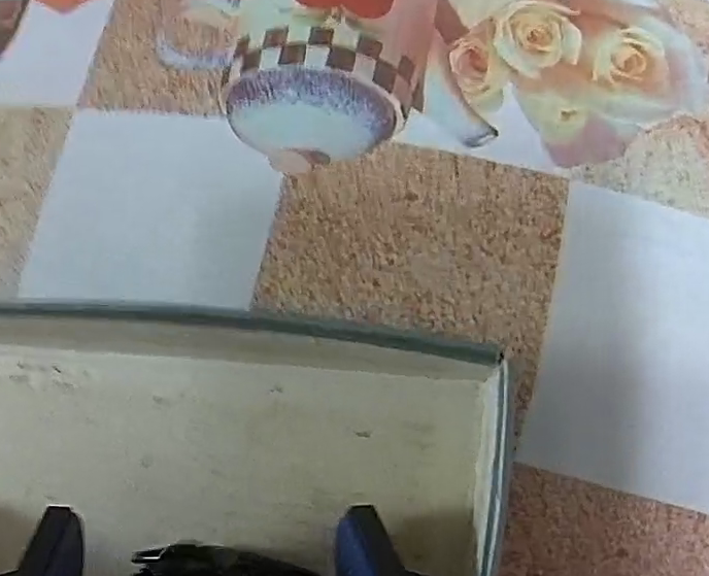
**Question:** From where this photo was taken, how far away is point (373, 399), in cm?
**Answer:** ~13.4 centimeters.

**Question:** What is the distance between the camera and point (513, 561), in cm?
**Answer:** ~12.6 centimeters.

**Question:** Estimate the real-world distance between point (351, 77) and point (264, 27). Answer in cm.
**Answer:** ~3.0 centimeters.

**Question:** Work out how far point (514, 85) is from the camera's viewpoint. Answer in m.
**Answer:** ~0.146 meters.

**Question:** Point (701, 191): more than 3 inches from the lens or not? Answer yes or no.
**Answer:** Yes.

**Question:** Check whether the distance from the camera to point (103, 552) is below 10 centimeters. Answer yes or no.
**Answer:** No.

